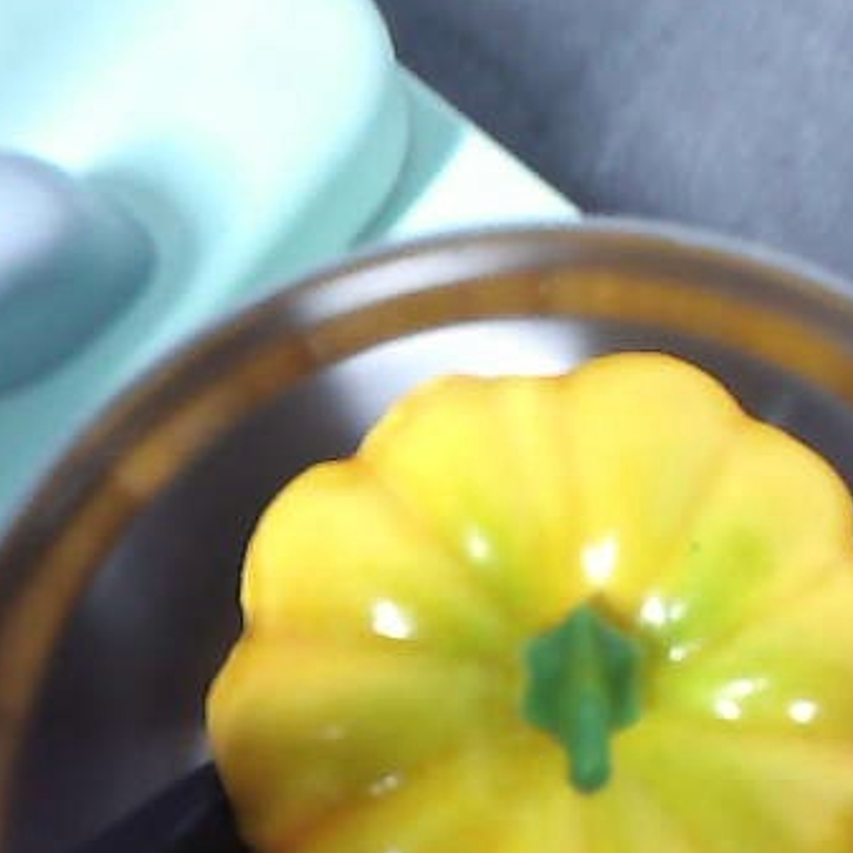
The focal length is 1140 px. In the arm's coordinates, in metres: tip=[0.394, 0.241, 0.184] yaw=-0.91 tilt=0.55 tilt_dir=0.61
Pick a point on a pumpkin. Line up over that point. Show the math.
Pumpkin: pixel (575, 720)
Where the gripper would land: (568, 787)
Offset right in the picture ≈ -0.001 m
Offset up in the picture ≈ 0.007 m
Picture right, in the arm's axes = (cos(yaw), sin(yaw)) = (cos(-0.91), sin(-0.91)) = (0.614, -0.790)
Picture up, in the arm's axes = (-sin(yaw), cos(yaw)) = (0.790, 0.614)
Move = offset right * picture right + offset up * picture up = -0.001 * (0.614, -0.790) + 0.007 * (0.790, 0.614) = (0.005, 0.005) m
New position = tip + move = (0.394, 0.241) + (0.005, 0.005) = (0.399, 0.246) m
Length of the move = sqrt(0.005^2 + 0.005^2) = 0.007 m
Lined up already (within 0.02 m)? 0.007 < 0.02, so yes
